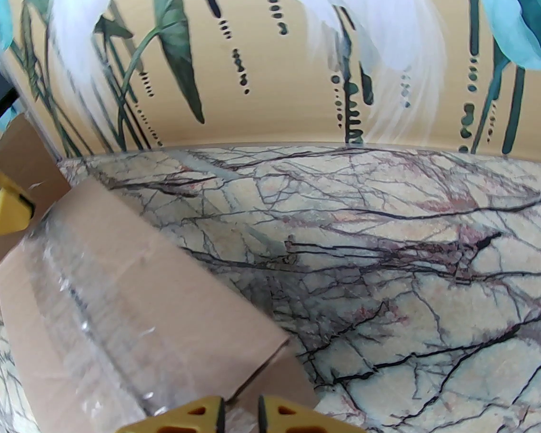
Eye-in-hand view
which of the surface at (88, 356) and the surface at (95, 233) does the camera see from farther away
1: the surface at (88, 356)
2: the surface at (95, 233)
2
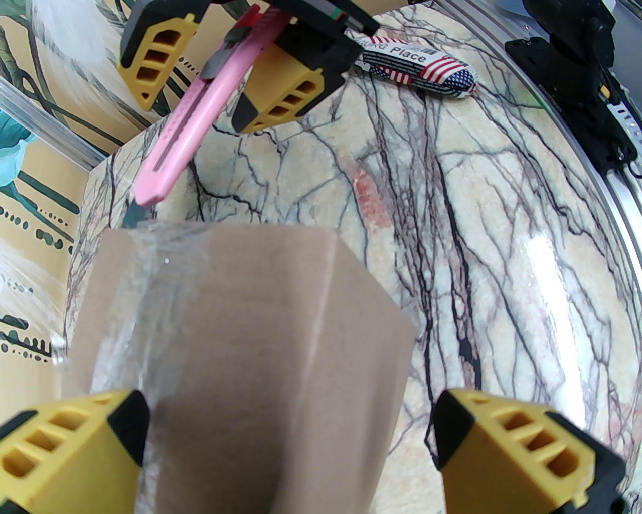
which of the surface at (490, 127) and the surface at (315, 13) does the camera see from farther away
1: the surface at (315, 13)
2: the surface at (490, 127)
2
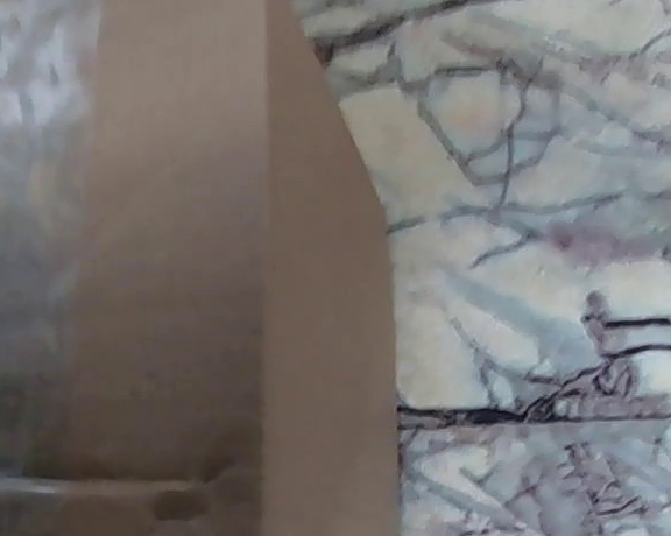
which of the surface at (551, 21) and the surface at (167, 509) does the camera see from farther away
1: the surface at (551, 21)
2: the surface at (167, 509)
1
